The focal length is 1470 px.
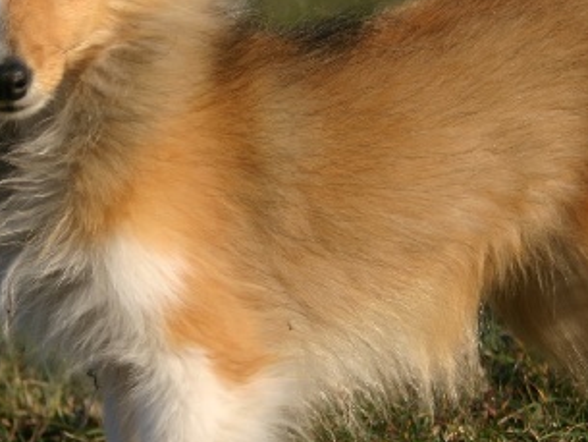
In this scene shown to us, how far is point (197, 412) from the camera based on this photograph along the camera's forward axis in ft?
9.88

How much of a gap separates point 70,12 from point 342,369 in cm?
107

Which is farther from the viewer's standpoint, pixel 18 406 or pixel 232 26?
pixel 18 406

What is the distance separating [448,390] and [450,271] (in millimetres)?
436

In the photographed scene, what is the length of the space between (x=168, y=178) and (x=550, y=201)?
938 millimetres

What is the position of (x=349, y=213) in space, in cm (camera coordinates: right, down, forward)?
(13, -2, 340)

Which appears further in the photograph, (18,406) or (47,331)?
(18,406)

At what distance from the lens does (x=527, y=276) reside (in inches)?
144

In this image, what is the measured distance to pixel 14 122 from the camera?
10.6 ft

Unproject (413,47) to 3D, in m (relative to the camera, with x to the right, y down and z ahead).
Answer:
(0.28, -0.41, 3.48)

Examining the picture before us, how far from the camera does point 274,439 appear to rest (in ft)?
10.5

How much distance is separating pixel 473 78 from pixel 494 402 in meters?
1.13

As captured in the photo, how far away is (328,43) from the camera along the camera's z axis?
357cm

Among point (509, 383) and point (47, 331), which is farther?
point (509, 383)

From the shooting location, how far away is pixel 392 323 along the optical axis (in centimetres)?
354

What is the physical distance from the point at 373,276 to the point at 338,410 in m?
0.50

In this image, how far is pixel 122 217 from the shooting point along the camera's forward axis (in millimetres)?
3058

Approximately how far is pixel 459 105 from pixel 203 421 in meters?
0.98

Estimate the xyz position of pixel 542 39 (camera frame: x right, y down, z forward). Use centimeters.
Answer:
(59, -43, 351)

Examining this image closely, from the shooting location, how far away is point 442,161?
342 centimetres

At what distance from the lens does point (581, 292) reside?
3.55m
